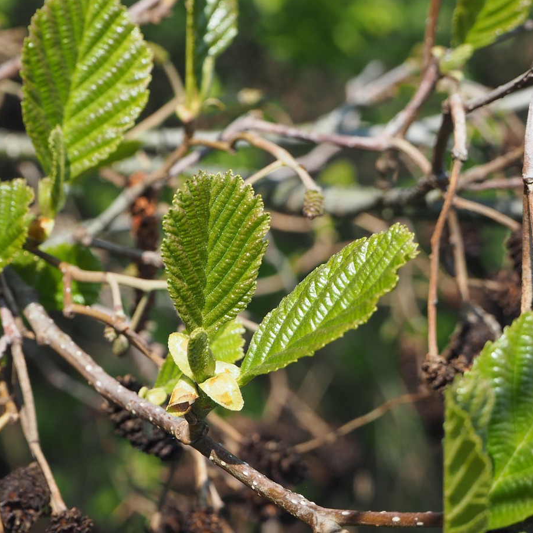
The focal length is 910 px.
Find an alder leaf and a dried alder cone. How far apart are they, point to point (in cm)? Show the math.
Alder leaf: pixel (82, 77), depth ≈ 17.1 cm
Dried alder cone: pixel (141, 428), depth ≈ 16.5 cm
Difference across the image ≈ 6.6 cm
Depth difference = 17.1 − 16.5 = 0.6 cm
Straight-line distance = √(difference across the image² + depth difference²) = √(6.6² + 0.6²) = 6.6 cm
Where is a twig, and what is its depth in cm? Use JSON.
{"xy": [445, 210], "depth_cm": 16.1}
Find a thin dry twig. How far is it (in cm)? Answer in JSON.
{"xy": [532, 193], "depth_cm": 14.1}
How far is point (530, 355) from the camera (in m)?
0.132
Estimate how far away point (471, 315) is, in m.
0.189
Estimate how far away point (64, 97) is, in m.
0.170
